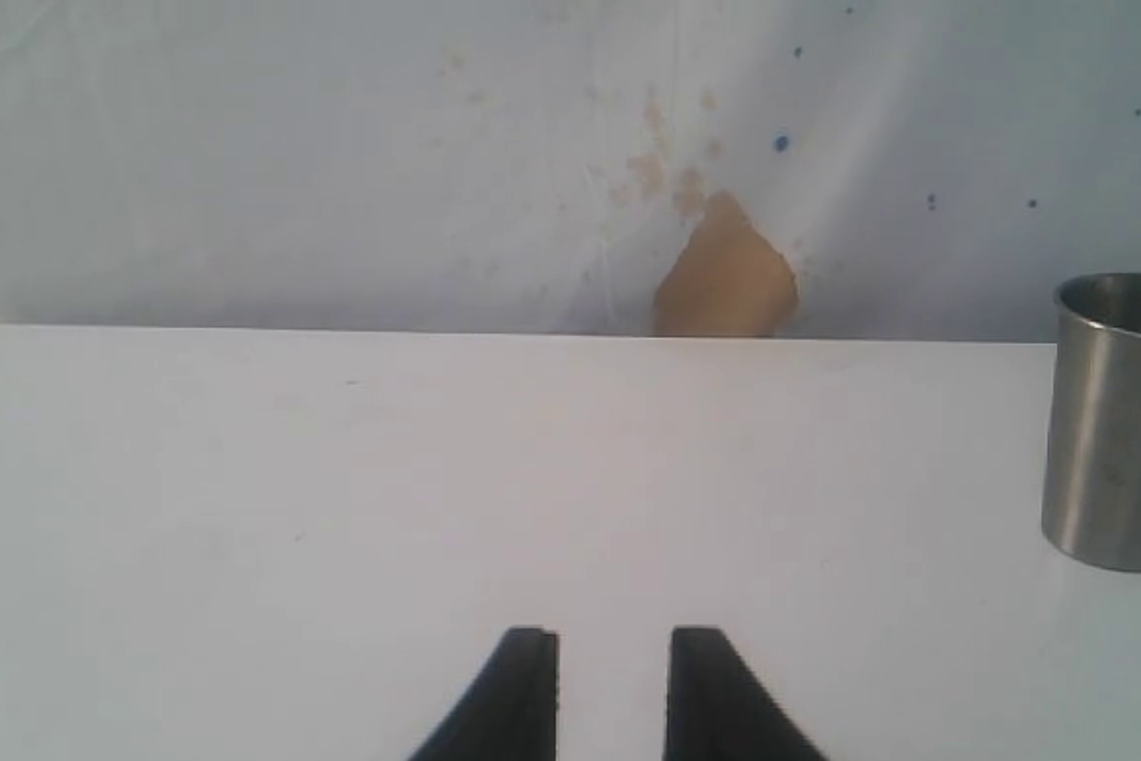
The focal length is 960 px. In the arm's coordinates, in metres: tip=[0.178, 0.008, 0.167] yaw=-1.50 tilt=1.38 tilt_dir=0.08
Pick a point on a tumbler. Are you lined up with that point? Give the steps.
Tumbler: pixel (1130, 418)
Going straight down, the gripper lands: below the image
Offset right in the image ≈ 0.225 m
Offset up in the image ≈ 0.269 m
Image right, in the arm's axes = (cos(yaw), sin(yaw)) = (cos(-1.50), sin(-1.50)) = (0.071, -0.997)
Image up, in the arm's axes = (-sin(yaw), cos(yaw)) = (0.997, 0.071)
Move = offset right × image right + offset up × image up = 0.225 × (0.071, -0.997) + 0.269 × (0.997, 0.071) = (0.284, -0.205) m
New position = tip + move = (0.178, 0.008) + (0.284, -0.205) = (0.462, -0.197) m
Length of the move = √(0.284² + (-0.205)²) = 0.350 m
Lined up (within 0.02 m)? 0.350 ≥ 0.02, so no
